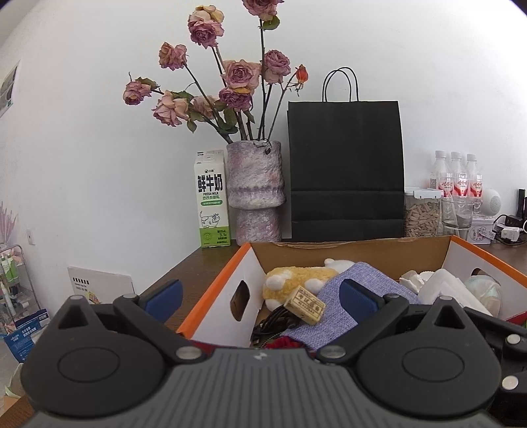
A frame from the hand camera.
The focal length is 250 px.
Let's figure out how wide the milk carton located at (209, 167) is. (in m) Approx. 0.070 metres.
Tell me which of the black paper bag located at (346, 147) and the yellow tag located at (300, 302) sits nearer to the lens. The yellow tag.
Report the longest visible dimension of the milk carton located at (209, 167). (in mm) Approx. 233 millimetres.
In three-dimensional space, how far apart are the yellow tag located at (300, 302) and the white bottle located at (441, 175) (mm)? Approx. 562 millimetres.
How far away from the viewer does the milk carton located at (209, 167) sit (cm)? Approx. 56.1 centimetres.
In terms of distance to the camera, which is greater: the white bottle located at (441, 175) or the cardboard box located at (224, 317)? The white bottle.
